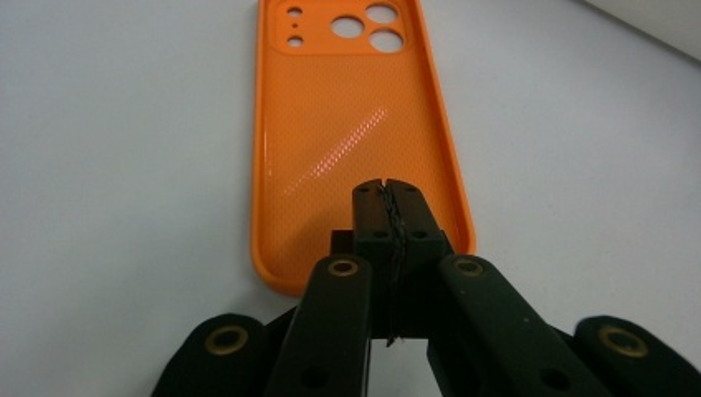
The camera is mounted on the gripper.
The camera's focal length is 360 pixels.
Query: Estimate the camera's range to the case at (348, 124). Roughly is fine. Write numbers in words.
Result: six inches
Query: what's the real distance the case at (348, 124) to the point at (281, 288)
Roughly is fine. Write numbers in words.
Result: three inches
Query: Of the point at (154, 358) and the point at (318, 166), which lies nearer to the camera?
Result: the point at (154, 358)
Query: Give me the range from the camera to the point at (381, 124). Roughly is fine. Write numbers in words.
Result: six inches
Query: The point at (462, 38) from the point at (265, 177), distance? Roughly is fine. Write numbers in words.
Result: five inches
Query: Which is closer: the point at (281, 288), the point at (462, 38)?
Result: the point at (281, 288)
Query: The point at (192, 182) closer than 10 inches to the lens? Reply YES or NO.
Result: YES
